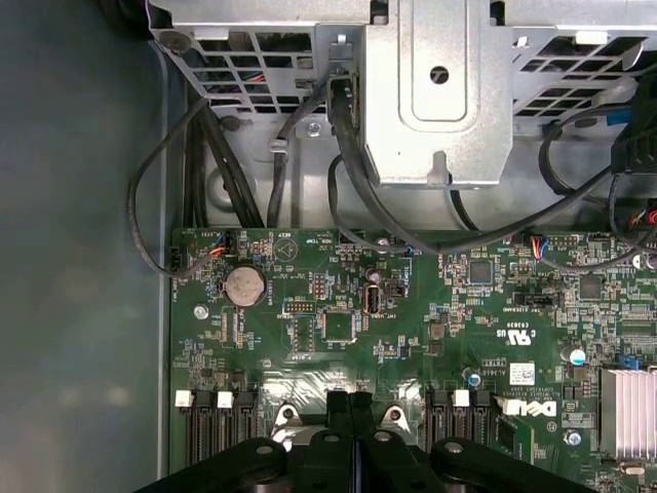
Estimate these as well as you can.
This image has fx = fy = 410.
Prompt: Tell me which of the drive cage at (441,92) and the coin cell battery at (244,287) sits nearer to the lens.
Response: the drive cage

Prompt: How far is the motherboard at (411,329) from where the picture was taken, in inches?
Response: 8.4 in

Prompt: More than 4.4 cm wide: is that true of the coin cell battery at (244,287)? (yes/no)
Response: no

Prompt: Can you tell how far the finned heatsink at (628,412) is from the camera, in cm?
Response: 20.0 cm

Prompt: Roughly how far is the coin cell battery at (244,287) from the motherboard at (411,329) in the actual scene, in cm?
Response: 8.9 cm

